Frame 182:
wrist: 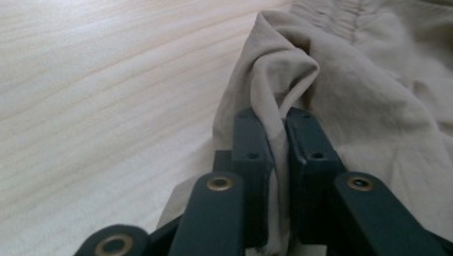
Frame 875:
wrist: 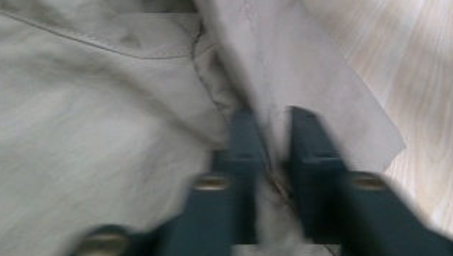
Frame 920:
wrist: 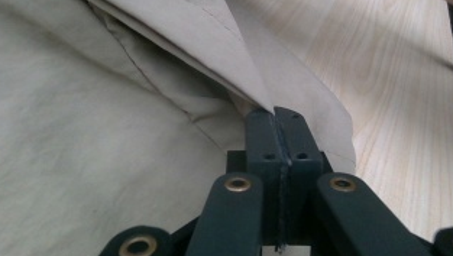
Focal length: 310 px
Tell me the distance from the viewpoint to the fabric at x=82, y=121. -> 101 millimeters.
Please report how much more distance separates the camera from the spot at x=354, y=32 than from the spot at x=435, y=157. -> 40 millimeters.
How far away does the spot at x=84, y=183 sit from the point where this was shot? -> 106 millimeters.
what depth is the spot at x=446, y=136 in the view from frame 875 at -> 186 millimeters.
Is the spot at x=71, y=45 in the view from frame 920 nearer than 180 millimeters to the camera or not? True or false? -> True.
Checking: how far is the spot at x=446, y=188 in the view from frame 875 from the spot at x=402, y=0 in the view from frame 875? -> 177 millimeters.
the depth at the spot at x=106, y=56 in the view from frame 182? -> 162 millimeters.
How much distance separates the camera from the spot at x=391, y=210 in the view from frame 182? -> 61 millimeters.
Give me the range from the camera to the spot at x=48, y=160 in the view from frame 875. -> 101 millimeters.
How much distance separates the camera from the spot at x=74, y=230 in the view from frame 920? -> 99 millimeters.
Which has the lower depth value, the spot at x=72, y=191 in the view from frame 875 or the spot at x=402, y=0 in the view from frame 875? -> The spot at x=72, y=191 in the view from frame 875.
